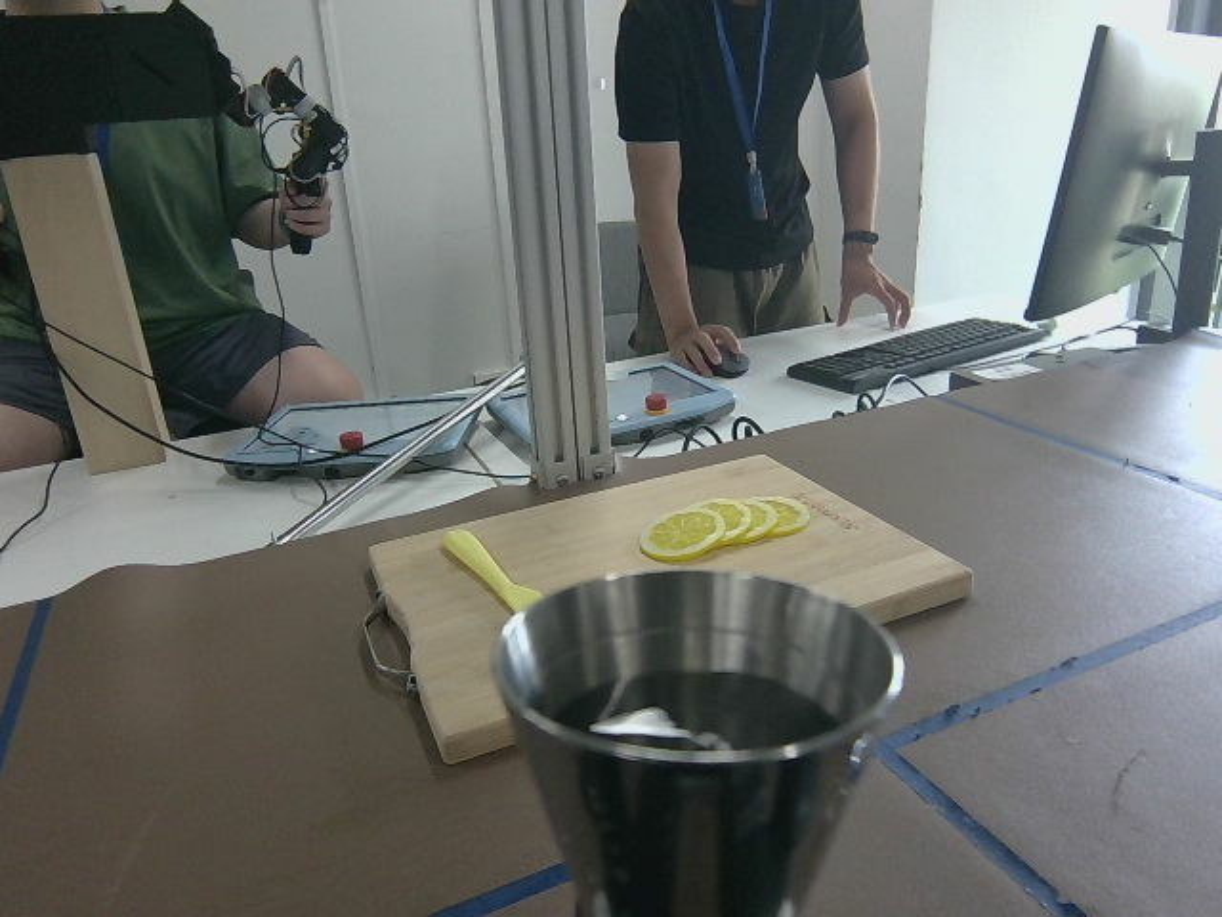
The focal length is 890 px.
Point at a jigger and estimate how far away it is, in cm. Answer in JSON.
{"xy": [673, 830], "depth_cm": 19.5}
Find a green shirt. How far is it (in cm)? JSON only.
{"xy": [184, 180], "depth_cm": 147.1}
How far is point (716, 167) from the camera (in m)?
1.541
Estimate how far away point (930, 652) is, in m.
0.492
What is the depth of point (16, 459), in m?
1.258
